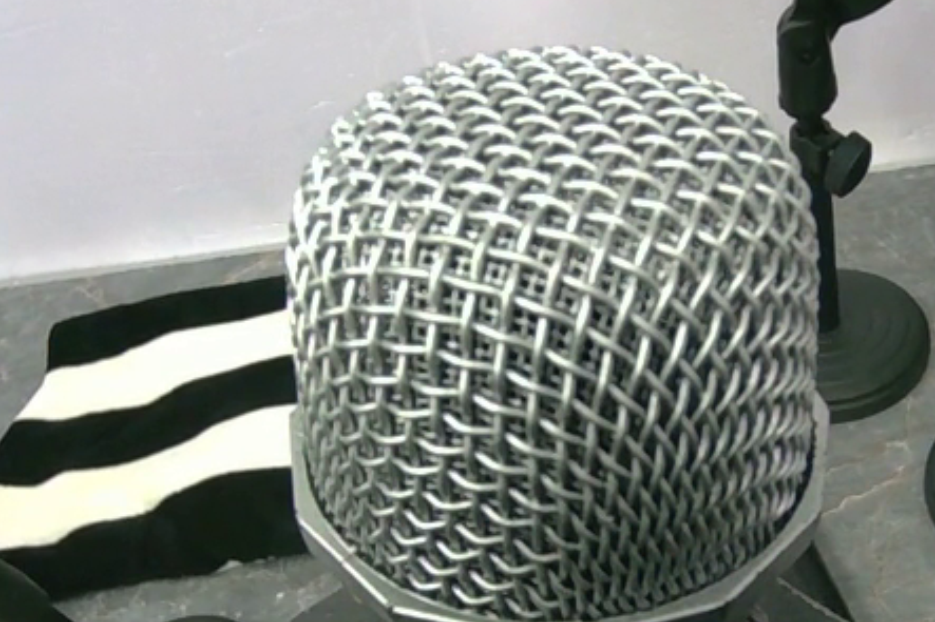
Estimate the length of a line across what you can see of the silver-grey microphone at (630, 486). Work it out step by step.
True span ≈ 4.8 cm
Opposite edges: (297, 497), (820, 480)
Span in pixels = sqrt((820 - 297)^2 + (497 - 480)^2) = 523 px
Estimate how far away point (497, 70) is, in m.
0.08
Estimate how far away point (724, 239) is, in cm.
6.9
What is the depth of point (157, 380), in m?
0.64
